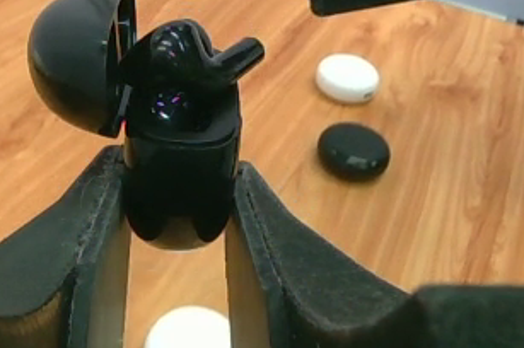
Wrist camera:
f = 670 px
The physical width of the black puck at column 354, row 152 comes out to 5 cm.
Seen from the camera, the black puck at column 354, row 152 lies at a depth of 44 cm.
